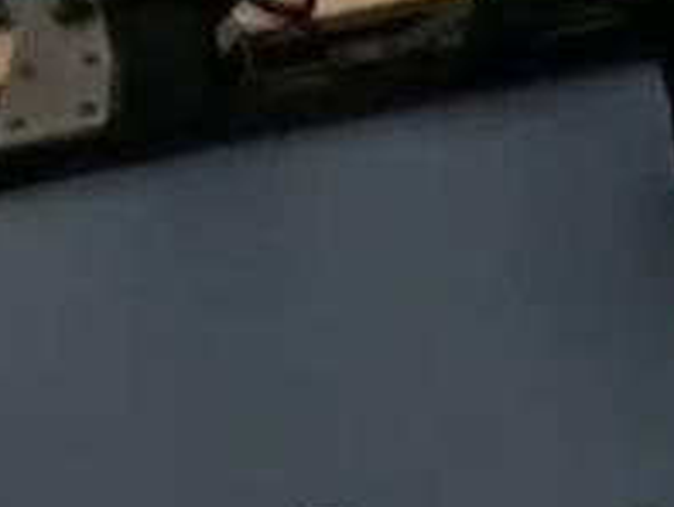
### how much farther is point 586,73 compared to point 532,477
(Unit: m) Roughly is fine.
Point 586,73 is 0.19 m farther back.

### What's farther from the viewpoint: point 340,49 or point 597,303?
Farther: point 340,49

### At what distance from the camera does point 559,142 appear? (Unit: m) Roughly is fine.
Estimated at 0.45 m.

### what depth is point 124,265 at
(Unit: m) Roughly is fine.
About 0.43 m.

